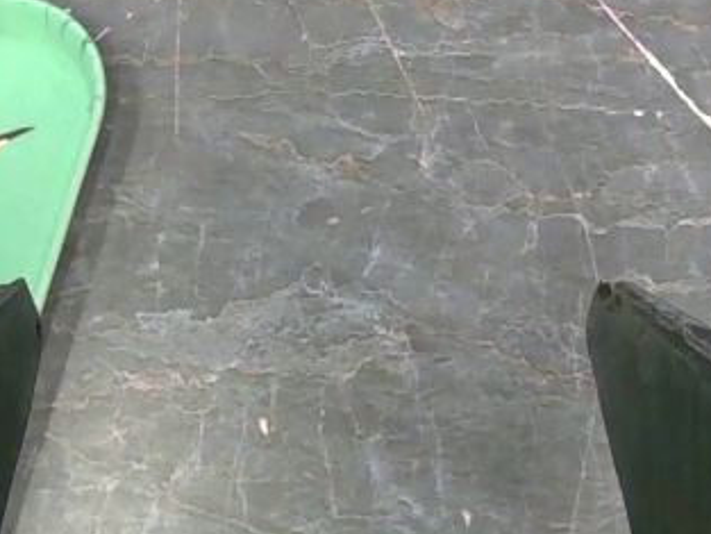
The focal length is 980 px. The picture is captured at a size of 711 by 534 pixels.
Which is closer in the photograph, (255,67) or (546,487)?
(546,487)

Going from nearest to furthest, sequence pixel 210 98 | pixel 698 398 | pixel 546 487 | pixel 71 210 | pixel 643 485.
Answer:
pixel 698 398 → pixel 643 485 → pixel 546 487 → pixel 71 210 → pixel 210 98

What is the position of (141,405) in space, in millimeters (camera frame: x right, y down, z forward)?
(-74, 47, 341)

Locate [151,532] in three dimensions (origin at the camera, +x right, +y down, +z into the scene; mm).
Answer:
(-68, 88, 330)

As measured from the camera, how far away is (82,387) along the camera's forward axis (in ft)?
1.130

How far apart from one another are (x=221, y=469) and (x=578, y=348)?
0.125 m

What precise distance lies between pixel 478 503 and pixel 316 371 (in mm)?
68

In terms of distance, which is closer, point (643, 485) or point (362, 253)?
point (643, 485)

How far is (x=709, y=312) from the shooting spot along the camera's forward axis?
33.0cm

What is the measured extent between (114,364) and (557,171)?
17.0cm

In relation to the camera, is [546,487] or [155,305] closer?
[546,487]

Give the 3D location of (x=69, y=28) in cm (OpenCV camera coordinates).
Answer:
(-10.8, -9.0, 36.0)

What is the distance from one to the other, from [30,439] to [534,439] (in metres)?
0.172

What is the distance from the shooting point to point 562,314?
0.334 metres

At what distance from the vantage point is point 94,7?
1.249 feet

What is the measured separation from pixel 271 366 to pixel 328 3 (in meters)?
0.140

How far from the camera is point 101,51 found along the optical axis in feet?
1.233

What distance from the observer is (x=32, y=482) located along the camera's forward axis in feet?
1.110

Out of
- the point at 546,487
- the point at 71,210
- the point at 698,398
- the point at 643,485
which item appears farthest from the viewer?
the point at 71,210

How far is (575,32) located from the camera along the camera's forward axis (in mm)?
358

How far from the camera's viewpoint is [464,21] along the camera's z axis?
1.191 feet

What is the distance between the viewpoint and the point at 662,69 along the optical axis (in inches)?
13.83

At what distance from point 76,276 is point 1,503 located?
0.228m
